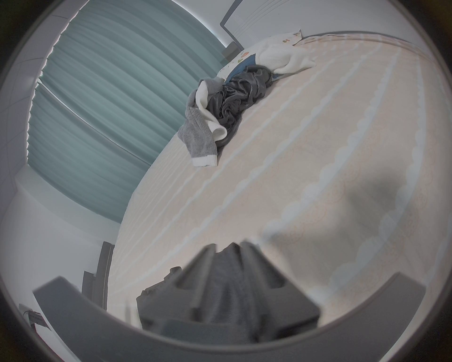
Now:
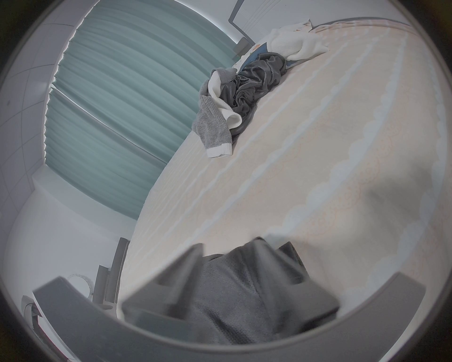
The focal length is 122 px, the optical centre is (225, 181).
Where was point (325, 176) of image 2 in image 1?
[297, 195]
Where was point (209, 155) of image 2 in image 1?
[195, 164]
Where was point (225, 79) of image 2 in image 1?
[213, 89]
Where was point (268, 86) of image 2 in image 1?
[253, 99]
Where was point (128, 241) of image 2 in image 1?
[112, 245]
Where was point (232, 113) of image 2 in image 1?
[217, 126]
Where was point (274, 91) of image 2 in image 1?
[259, 103]
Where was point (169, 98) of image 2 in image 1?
[155, 98]
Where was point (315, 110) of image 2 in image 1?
[294, 130]
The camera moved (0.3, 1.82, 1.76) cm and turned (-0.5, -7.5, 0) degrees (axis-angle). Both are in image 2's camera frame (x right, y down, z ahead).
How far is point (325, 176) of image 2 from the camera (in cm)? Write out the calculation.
Same point in image 1: (297, 195)
Lens distortion: too large to triangulate
Depth ≈ 9.0 cm
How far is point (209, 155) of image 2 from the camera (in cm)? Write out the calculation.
Same point in image 1: (195, 164)
Lens distortion: small
Without the rotation = (195, 164) rotated by (0.5, 7.5, 0) degrees = (211, 163)
Shift in y = 163 - 155 = 8 px, too small to triangulate
Depth ≈ 30.4 cm
